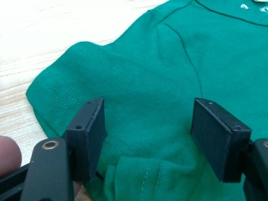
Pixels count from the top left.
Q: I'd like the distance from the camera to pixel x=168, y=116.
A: 10.0 centimeters
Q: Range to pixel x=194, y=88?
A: 11.4 centimeters
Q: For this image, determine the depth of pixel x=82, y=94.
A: 10.6 centimeters
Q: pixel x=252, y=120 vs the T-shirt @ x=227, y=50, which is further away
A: The T-shirt @ x=227, y=50
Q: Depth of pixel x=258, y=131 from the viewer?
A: 9.8 centimeters
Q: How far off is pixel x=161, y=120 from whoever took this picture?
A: 9.9 centimeters
